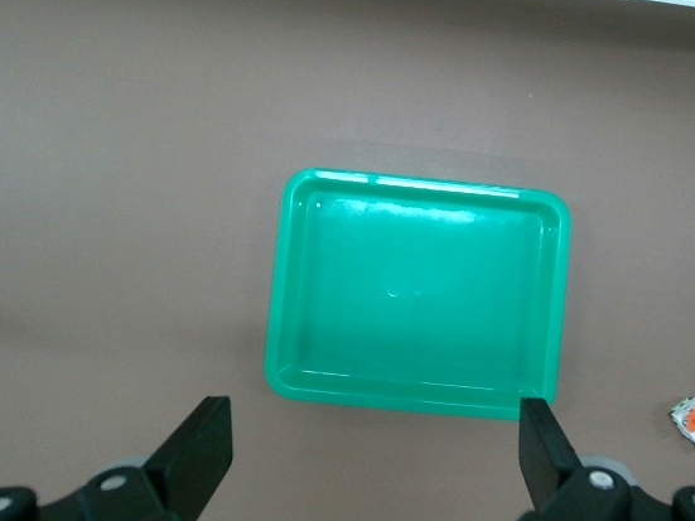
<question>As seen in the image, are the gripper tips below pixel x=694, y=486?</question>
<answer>no</answer>
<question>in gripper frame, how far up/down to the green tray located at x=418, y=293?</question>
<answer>0.057 meters down</answer>
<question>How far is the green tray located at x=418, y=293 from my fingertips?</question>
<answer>0.422 meters</answer>
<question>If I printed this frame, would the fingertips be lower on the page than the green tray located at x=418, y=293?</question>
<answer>yes</answer>
